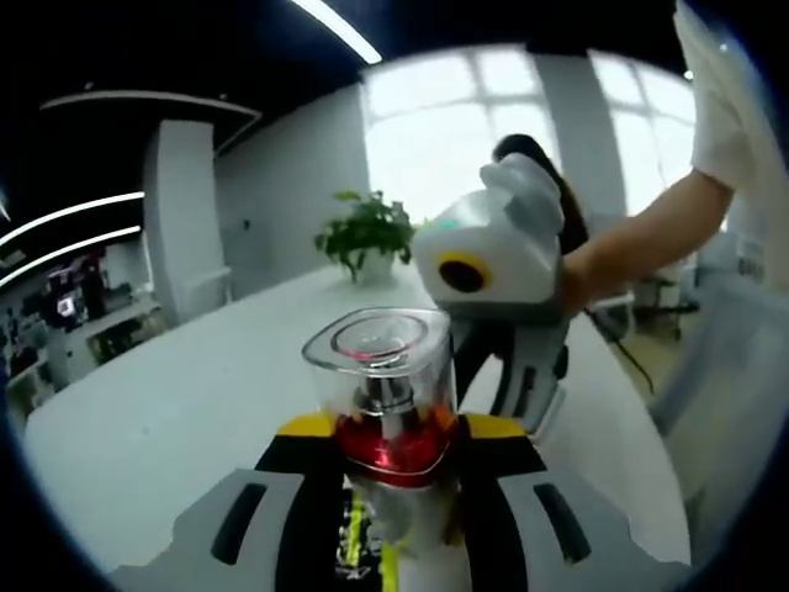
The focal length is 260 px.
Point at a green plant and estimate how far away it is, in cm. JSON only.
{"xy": [376, 225], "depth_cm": 84.3}
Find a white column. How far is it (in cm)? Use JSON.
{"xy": [181, 222], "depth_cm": 188.9}
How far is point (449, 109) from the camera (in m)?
1.957
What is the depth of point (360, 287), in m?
0.899
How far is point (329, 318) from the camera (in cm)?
62.0
